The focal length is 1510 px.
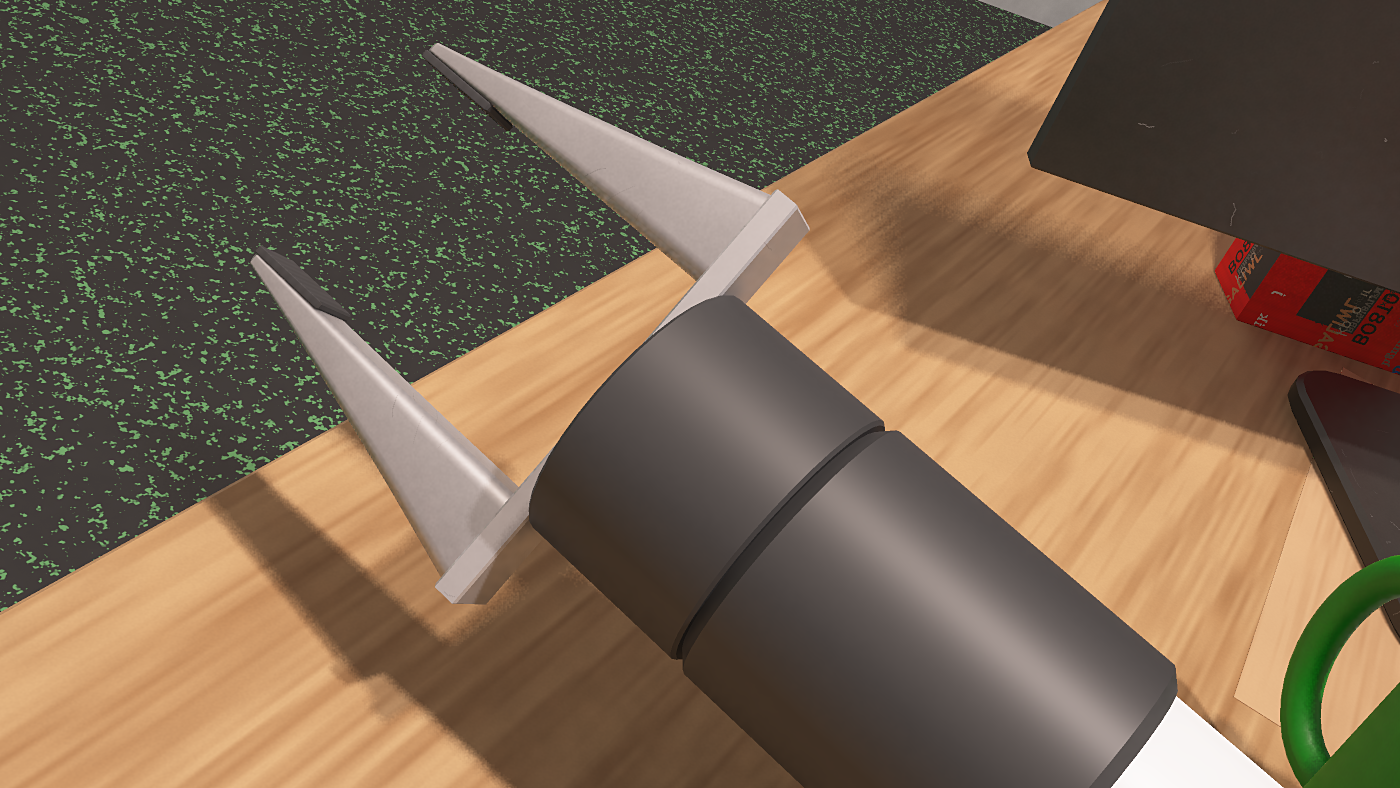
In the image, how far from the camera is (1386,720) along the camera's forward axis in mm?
328

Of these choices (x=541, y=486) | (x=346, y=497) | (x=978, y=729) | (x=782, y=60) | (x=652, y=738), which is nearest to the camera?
(x=978, y=729)

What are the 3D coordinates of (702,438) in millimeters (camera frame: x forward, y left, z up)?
(273, 0, -8)

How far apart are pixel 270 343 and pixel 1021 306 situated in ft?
4.359

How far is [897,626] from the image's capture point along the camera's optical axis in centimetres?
26.0

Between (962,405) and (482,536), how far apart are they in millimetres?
248

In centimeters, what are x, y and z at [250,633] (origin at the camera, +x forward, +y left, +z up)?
(33.5, 10.0, -5.3)

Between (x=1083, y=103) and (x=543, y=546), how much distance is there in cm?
20.6

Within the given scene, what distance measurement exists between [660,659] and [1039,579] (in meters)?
0.127

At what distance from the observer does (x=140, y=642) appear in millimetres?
323

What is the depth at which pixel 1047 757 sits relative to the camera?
25.2cm

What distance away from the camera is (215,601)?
13.32 inches

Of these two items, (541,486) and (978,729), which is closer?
(978,729)

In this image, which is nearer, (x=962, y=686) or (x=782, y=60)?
(x=962, y=686)

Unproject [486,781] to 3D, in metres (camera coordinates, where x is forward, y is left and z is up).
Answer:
(0.326, 0.046, -0.083)

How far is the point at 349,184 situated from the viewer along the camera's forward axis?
2068mm

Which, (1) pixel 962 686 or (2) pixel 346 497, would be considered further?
(2) pixel 346 497

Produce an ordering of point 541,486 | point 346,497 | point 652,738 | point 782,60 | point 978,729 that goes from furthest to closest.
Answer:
point 782,60 → point 346,497 → point 652,738 → point 541,486 → point 978,729

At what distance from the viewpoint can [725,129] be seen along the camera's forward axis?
8.519 ft

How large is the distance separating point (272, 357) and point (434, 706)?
4.819 ft

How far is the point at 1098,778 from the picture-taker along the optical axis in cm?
25.1

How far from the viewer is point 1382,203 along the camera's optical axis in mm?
463
